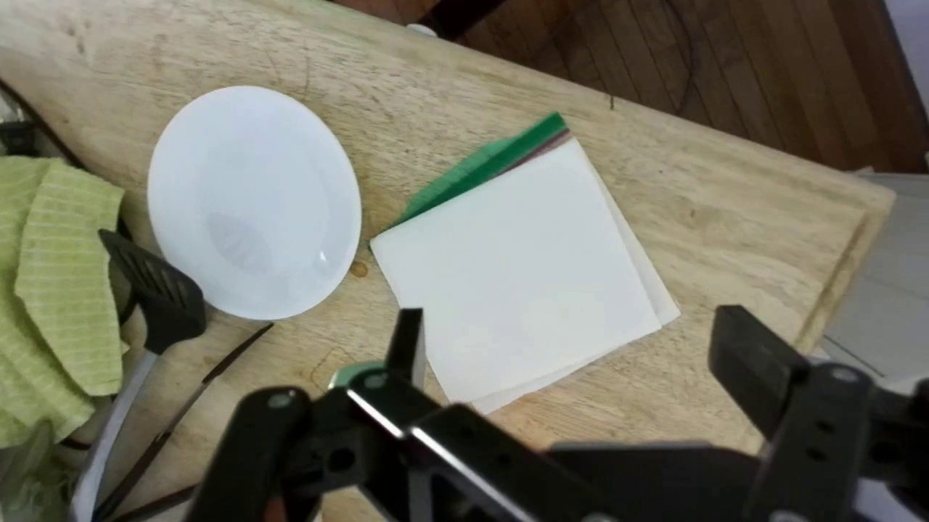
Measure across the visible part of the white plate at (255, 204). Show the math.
Real size ~ 17.3 cm
Opposite edges: (174, 116), (335, 286)
Apparent size = sqrt((335 - 174)**2 + (286 - 116)**2) = 234 px
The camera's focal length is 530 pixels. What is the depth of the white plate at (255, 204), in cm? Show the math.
Depth = focal length * real size / apparent size = 530 * 17.3 / 234 = 39.2 cm
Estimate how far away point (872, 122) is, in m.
1.133
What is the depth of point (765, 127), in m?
1.173
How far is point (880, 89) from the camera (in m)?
1.117
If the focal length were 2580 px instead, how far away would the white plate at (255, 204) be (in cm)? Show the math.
Depth = focal length * real size / apparent size = 2580 * 17.3 / 234 = 190.7 cm
